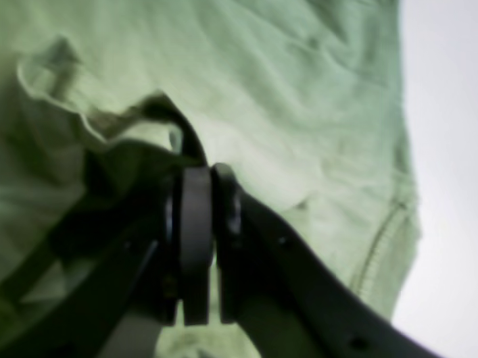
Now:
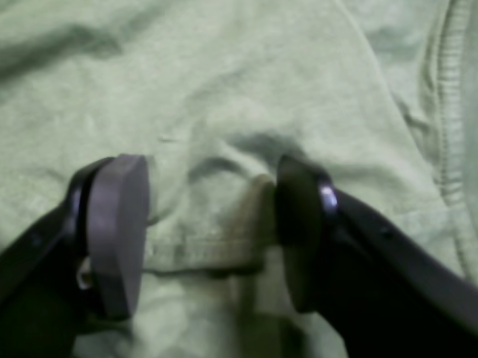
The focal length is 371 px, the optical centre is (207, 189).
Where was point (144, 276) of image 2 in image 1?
out of view
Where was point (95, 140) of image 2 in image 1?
out of view
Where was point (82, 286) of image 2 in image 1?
on the gripper
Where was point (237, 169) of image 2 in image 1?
out of view
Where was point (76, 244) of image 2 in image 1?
on the gripper
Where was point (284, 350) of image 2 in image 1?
out of view
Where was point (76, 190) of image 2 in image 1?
on the gripper
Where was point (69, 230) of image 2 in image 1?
on the gripper
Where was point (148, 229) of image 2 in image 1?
out of view
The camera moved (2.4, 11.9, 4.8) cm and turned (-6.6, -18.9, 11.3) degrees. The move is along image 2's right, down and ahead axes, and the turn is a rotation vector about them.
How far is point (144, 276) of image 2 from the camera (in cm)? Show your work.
Same point in image 1: out of view, so can't triangulate
Depth by eye ≈ 11.2 cm
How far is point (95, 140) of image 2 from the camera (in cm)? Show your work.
Same point in image 1: out of view, so can't triangulate
Depth by eye ≈ 11.8 cm
